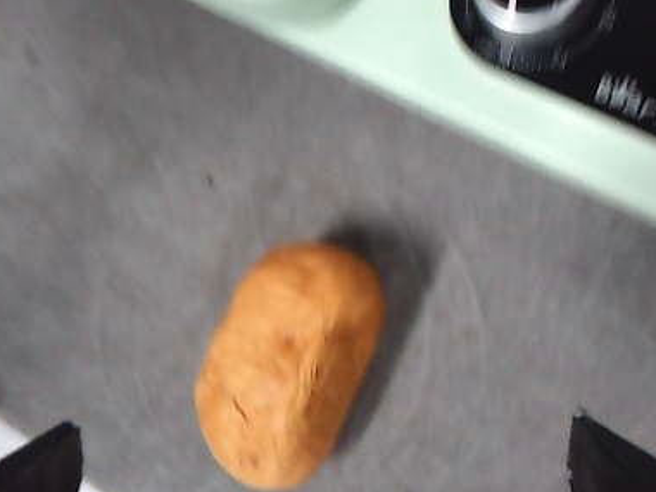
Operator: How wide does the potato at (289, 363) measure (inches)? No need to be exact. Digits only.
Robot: 2
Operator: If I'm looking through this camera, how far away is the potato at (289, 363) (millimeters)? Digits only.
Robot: 258
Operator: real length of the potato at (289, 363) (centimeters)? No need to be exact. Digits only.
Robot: 9
